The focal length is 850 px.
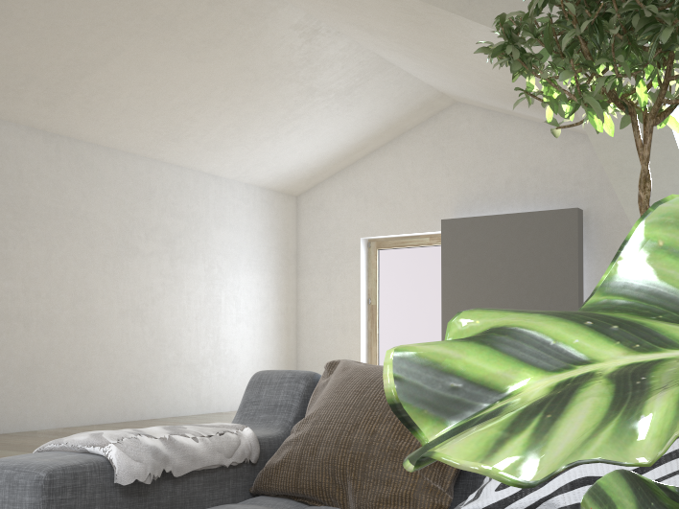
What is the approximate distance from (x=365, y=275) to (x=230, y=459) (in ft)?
29.8

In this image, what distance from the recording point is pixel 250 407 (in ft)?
7.23

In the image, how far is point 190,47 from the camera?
760cm

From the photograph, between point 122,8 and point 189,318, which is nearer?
point 122,8

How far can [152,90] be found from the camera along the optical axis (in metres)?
8.04

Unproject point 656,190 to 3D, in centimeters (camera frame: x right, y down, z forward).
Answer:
(264, -53, 711)

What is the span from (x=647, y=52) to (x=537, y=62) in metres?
0.46

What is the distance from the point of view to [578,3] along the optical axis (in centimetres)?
216

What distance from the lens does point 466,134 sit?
10.2 m

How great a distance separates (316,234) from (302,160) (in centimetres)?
118

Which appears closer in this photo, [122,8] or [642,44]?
[642,44]

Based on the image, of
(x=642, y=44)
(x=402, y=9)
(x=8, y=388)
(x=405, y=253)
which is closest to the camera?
(x=642, y=44)

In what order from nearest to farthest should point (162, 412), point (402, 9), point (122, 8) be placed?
point (402, 9) < point (122, 8) < point (162, 412)

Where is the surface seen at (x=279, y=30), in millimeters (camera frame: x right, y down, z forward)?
(-530, -1984, 7781)

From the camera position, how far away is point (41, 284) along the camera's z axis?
792 cm

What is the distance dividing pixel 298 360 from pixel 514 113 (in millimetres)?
4187

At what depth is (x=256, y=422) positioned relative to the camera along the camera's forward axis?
7.07 ft

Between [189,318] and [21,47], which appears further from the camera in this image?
[189,318]

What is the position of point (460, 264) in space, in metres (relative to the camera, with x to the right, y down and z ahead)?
(1.39, 0.11, 9.73)

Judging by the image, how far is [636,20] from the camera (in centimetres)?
207

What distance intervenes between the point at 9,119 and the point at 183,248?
8.00 ft

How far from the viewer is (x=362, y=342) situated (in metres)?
10.8

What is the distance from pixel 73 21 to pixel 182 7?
0.86 m
